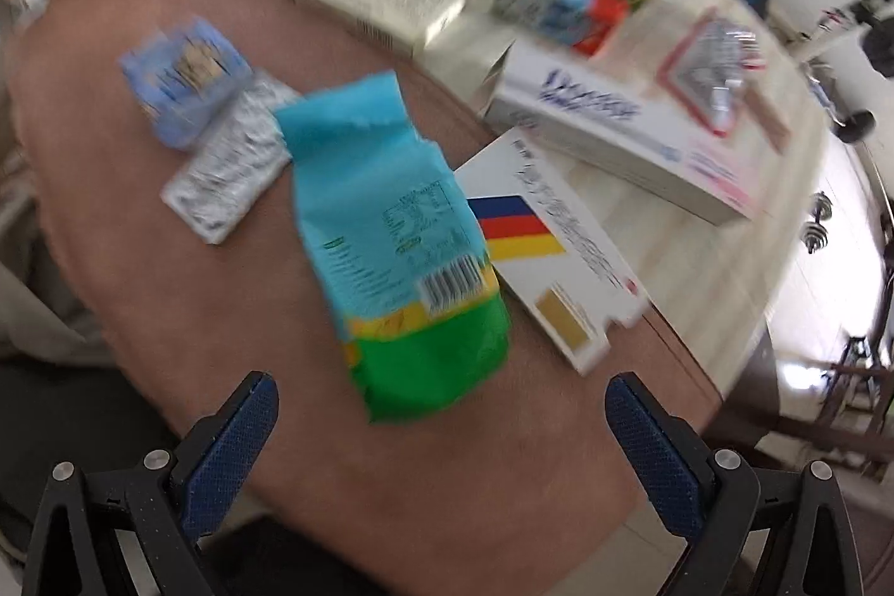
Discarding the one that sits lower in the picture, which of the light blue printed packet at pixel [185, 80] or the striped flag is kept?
The light blue printed packet
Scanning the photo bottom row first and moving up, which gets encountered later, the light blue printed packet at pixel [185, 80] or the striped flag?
The light blue printed packet
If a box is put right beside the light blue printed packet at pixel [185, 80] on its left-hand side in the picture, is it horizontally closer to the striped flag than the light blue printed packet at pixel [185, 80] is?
No
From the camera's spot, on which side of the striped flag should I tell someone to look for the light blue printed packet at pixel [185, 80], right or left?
Left
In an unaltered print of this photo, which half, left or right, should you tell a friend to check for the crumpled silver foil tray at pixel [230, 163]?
Left
